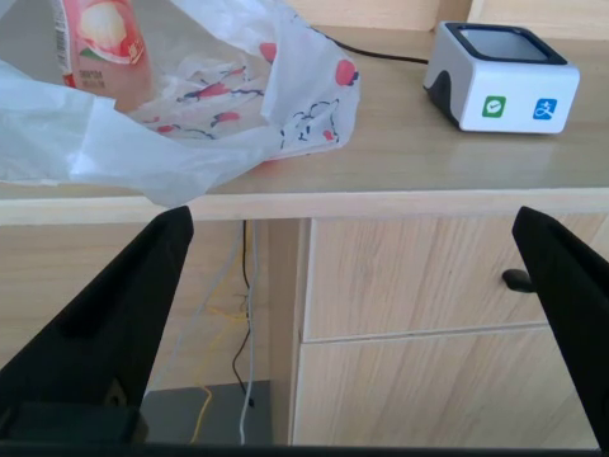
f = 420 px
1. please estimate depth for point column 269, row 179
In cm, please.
Around 29 cm.
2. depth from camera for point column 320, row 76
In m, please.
Around 0.33 m.
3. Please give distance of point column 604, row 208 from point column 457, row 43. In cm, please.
Around 18 cm.
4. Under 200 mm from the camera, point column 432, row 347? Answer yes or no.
No.
